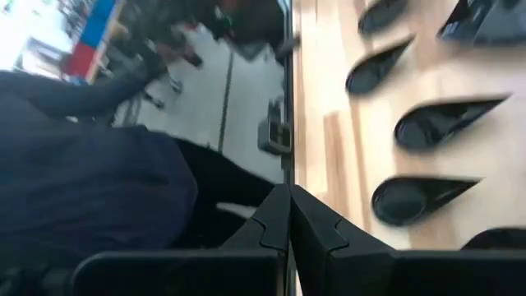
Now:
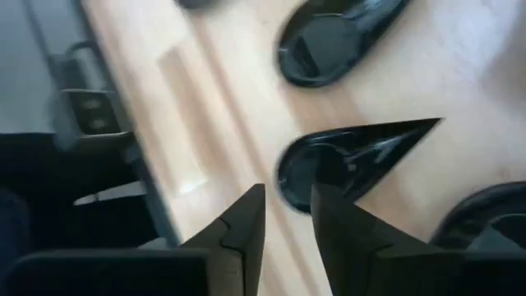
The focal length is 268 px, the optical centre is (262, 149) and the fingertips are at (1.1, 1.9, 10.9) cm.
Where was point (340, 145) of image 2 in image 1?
[419, 185]
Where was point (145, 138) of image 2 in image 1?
[297, 161]
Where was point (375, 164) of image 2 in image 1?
[435, 201]
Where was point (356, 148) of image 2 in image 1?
[427, 190]
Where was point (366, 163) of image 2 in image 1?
[430, 199]
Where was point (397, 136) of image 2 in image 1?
[452, 188]
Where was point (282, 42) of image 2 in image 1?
[401, 121]
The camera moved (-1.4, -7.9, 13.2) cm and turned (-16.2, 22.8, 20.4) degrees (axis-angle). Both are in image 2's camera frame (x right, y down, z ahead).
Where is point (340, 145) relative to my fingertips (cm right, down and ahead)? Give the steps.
In image 1: (419, 185)
Lens distortion: small
With the camera's turn undone = (419, 185) rotated by (16.2, -22.8, -20.4) degrees = (291, 76)
Disparity in y = 76 - 145 = -69 px
Pixels from centre = 76 - 149 = -73 px
Depth = (focal length * move down - pixels from centre * move ahead) / disparity = (268 * (-7.9) - (-73) * 13.2) / (-69) = (-2117.2 - (-963.6)) / (-69) = -1153.6 / (-69) = 16.7 cm
Right of the camera = (x - centre x) * depth / focal length = (340 - 262) * 16.7 / 268 = 4.9 cm
Down from the camera = (y - centre y) * depth / focal length = (145 - 149) * 16.7 / 268 = -0.2 cm
From the fingertips = (right, down, depth) - fingertips = (4.9, -0.2, 16.7) - (1.1, 1.9, 10.9) = (3.8, -2.1, 5.8) cm
Would the fingertips close on that exact spot? no
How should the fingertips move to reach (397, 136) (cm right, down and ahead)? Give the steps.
In image 1: (452, 188)
Lens distortion: small
With the camera's turn undone = (452, 188) rotated by (16.2, -22.8, -20.4) degrees = (315, 70)
Disparity in x = 315 - 397 = -82 px
Pixels from centre = 315 - 262 = 53 px
Depth = (focal length * move right - pixels from centre * move ahead) / disparity = (268 * (-1.4) - 53 * 13.2) / (-82) = (-375.2 - 699.6) / (-82) = -1074.8 / (-82) = 13.1 cm
Right of the camera = (x - centre x) * depth / focal length = (397 - 262) * 13.1 / 268 = 6.6 cm
Down from the camera = (y - centre y) * depth / focal length = (136 - 149) * 13.1 / 268 = -0.6 cm
From the fingertips = (right, down, depth) - fingertips = (6.6, -0.6, 13.1) - (1.1, 1.9, 10.9) = (5.5, -2.5, 2.2) cm
Would the fingertips close on that exact spot? no
